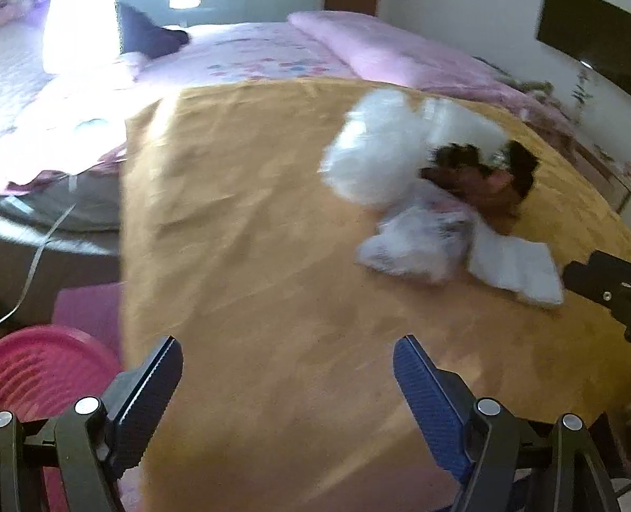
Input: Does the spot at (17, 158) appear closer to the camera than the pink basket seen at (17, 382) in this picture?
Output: No
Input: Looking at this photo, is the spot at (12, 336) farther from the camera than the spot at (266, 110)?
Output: No
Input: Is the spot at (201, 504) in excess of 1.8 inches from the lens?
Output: Yes
